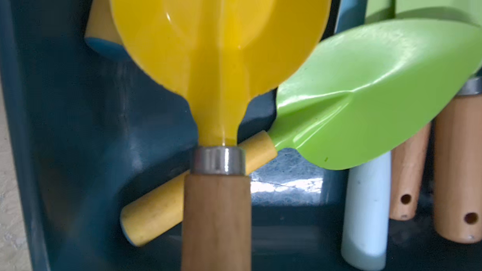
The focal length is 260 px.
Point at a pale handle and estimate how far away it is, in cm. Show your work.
Pixel: (463, 121)
Endpoints: (458, 242), (463, 96)
Span in pixels = √((463 − 458)² + (242 − 96)²) = 146 px
Physical span ≈ 7.8 cm
Distance from the camera = focal length × physical span / span in pixels = 260 × 7.8 / 146 = 13.9 cm
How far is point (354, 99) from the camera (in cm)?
15.0
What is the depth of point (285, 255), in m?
0.177
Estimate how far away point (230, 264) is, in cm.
7.4
